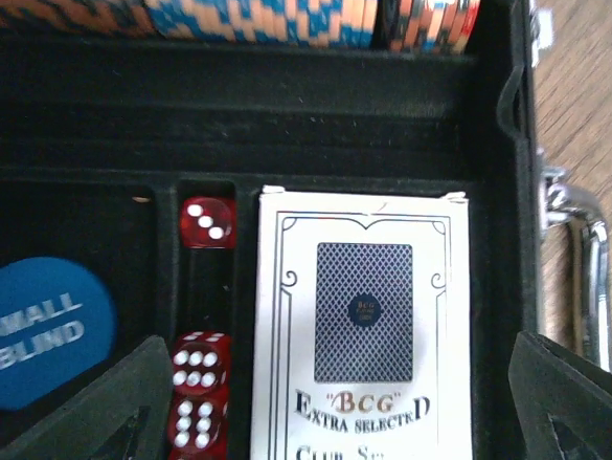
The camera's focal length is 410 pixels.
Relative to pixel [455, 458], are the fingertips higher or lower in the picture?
Higher.
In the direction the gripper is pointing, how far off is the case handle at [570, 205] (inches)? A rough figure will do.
~2 in.
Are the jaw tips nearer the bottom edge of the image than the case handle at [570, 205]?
Yes.
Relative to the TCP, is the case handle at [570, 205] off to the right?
Yes.
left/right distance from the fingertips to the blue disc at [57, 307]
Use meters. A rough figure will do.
Left 0.09 m.
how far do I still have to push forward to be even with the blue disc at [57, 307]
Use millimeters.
~35 mm.
